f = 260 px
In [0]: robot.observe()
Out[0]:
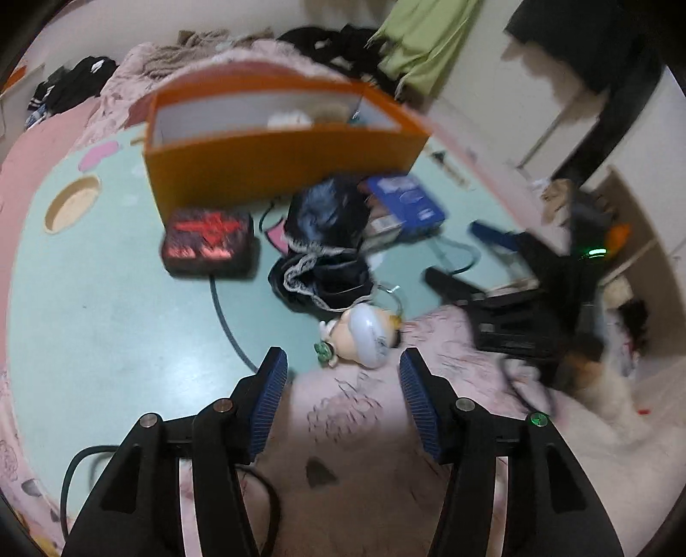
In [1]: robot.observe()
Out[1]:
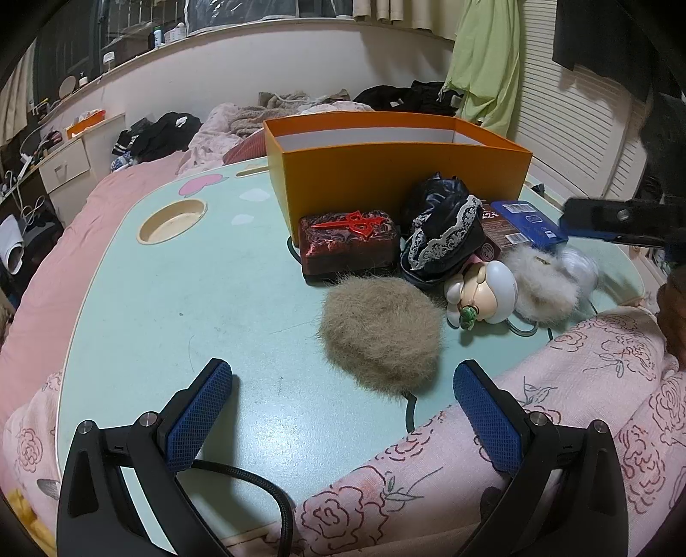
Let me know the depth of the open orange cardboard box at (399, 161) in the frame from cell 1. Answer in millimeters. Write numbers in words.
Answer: One hundred seventy-two millimetres.
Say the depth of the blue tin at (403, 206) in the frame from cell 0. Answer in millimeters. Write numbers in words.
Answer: Two hundred forty millimetres.
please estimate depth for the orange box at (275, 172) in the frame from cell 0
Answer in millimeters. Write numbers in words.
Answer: Two hundred two millimetres.
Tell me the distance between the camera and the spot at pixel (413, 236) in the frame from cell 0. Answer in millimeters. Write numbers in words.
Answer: Two hundred sixty millimetres.
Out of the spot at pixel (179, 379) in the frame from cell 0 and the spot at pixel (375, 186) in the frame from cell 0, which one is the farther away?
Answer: The spot at pixel (375, 186) in the frame from cell 0.
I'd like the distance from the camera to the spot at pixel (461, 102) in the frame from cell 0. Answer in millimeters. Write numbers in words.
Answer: Eight hundred thirty-four millimetres.
